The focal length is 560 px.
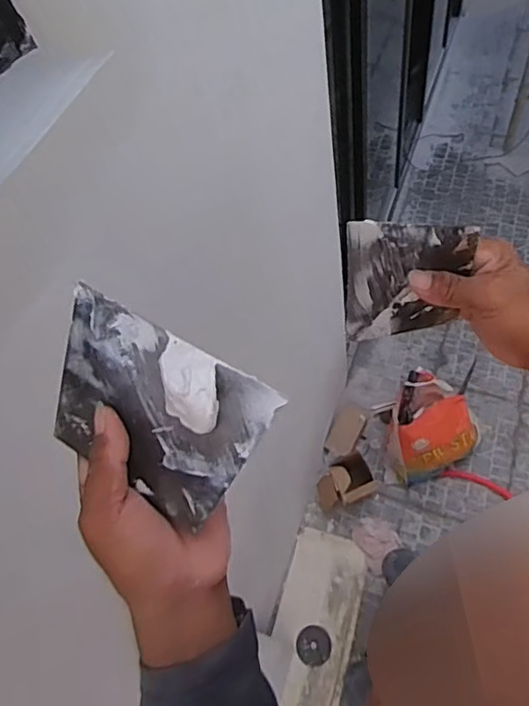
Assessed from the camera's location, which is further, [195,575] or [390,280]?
[390,280]

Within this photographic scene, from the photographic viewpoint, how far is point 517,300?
382 millimetres

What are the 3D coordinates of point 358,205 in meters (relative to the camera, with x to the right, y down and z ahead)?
(0.347, -0.542, 1.980)

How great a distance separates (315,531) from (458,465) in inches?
23.33

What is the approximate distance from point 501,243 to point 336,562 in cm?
181.9

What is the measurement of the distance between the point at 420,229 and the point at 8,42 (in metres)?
0.382

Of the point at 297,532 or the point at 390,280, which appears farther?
the point at 297,532

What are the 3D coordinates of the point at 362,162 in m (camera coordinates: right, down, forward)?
(0.337, -0.654, 1.835)

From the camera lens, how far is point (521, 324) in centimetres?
38.3

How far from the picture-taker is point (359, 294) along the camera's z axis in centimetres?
43.4

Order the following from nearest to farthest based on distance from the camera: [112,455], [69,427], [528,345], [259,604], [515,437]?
[112,455], [69,427], [528,345], [259,604], [515,437]

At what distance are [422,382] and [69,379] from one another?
6.262 ft

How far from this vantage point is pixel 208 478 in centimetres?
31.9

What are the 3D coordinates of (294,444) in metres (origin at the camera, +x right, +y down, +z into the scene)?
(0.109, 0.312, 1.995)

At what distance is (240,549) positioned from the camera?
1.791 metres

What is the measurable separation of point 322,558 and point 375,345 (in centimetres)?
86.3

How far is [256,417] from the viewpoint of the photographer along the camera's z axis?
0.301 m

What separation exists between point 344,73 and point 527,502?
1.559 m

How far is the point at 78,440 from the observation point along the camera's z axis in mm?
361

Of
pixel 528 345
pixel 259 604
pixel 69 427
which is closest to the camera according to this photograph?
pixel 69 427

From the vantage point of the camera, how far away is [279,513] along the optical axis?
1950 millimetres

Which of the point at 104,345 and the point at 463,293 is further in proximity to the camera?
the point at 463,293

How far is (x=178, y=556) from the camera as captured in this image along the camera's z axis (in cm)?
32.5
